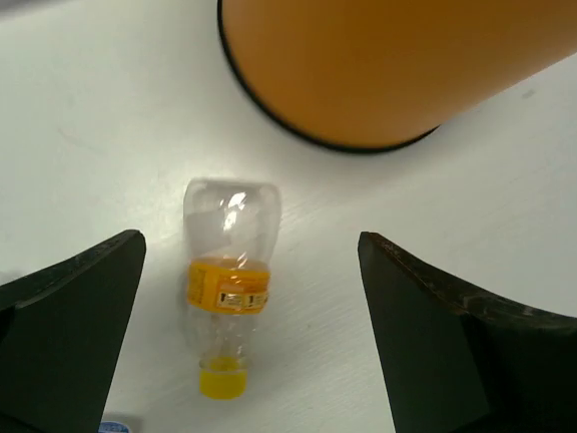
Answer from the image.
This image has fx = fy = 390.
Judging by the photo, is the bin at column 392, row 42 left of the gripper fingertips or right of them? Right
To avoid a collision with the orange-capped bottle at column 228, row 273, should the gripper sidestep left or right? Right
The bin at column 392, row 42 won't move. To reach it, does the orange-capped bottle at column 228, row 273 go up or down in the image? Up
